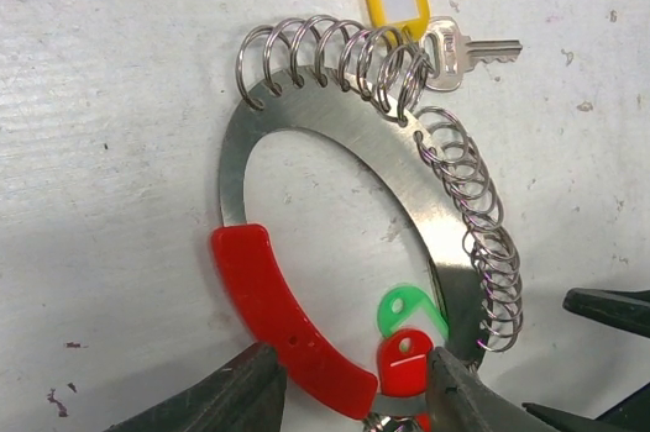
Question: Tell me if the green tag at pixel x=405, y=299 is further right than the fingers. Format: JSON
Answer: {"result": true}

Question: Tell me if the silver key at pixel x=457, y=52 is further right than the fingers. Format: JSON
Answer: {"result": true}

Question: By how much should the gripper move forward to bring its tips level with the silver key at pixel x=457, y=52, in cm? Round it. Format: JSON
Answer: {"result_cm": 11}

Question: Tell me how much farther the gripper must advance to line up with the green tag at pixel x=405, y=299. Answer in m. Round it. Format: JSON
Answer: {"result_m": 0.04}

